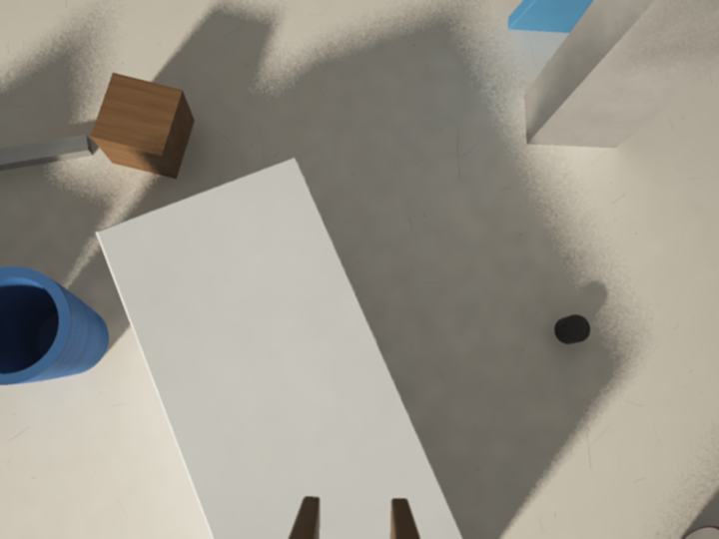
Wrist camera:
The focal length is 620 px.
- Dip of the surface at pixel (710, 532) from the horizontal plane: 90 deg
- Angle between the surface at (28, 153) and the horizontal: 0 deg
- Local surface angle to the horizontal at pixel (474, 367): 0 deg
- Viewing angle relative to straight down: 13 deg
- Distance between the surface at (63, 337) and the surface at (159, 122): 12.4 cm
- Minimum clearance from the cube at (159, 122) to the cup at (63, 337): 7.9 cm
